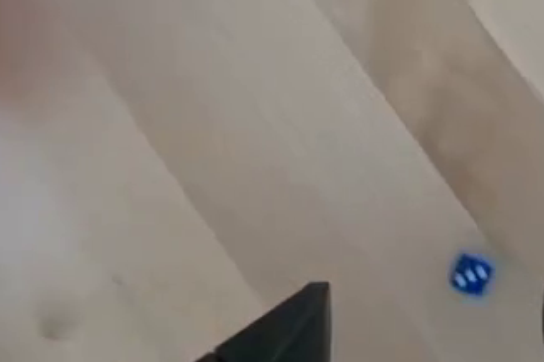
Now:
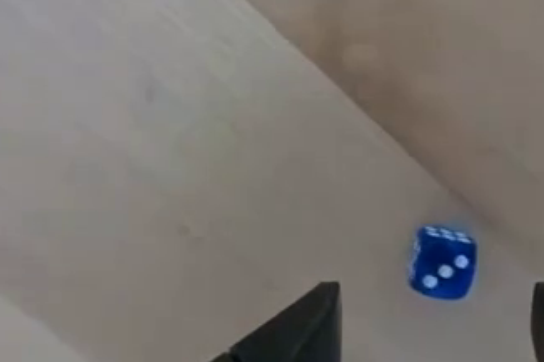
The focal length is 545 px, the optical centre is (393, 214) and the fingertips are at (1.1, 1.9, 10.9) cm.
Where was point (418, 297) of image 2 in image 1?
[449, 294]
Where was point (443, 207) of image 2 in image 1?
[474, 237]
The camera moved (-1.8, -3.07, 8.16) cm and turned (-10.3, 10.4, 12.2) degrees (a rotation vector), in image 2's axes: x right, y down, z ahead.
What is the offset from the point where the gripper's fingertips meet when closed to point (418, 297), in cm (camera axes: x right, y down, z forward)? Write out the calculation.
In image 1: (449, 294)
Lens distortion: small
Without the rotation = (449, 294) rotated by (10.3, -10.4, -12.2) degrees = (355, 193)
Shift in y = 193 − 297 = -104 px
Pixels from centre = 193 − 214 = -21 px
Depth = (focal length × move down − pixels from centre × move ahead) / shift = (545 × (-3.07) − (-21) × 8.16) / (-104) = (-1673.15 − (-171.36)) / (-104) = -1501.79 / (-104) = 14.4 cm
Right of the camera = (x − centre x) × depth / focal length = (418 − 393) × 14.4 / 545 = 0.7 cm
Down from the camera = (y − centre y) × depth / focal length = (297 − 214) × 14.4 / 545 = 2.2 cm
From the fingertips = (right, down, depth) − fingertips = (0.7, 2.2, 14.4) − (1.1, 1.9, 10.9) = (-0.4, 0.3, 3.5) cm
If I closed now, would that point be between the fingertips? no
